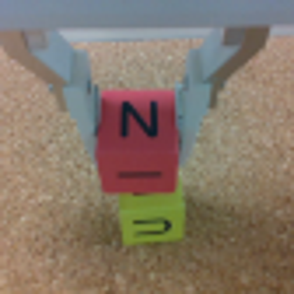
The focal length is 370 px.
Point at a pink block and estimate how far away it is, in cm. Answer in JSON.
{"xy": [138, 152], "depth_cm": 16.4}
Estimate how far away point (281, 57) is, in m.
0.339
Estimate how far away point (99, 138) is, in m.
0.167
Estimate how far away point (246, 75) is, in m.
0.322
